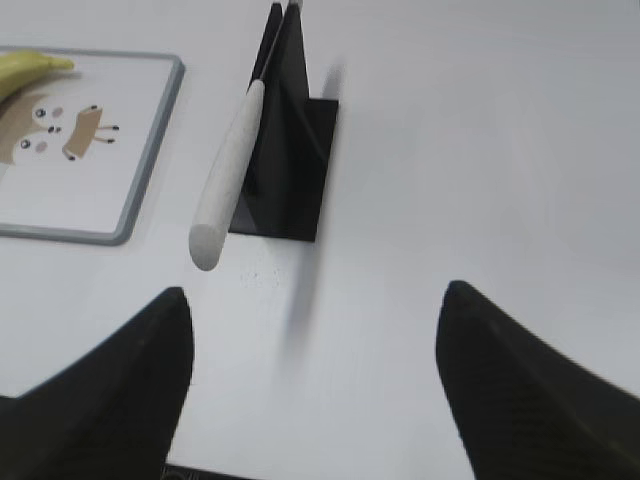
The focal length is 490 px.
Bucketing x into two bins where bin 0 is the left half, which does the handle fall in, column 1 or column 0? column 0
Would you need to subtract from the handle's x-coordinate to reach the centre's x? no
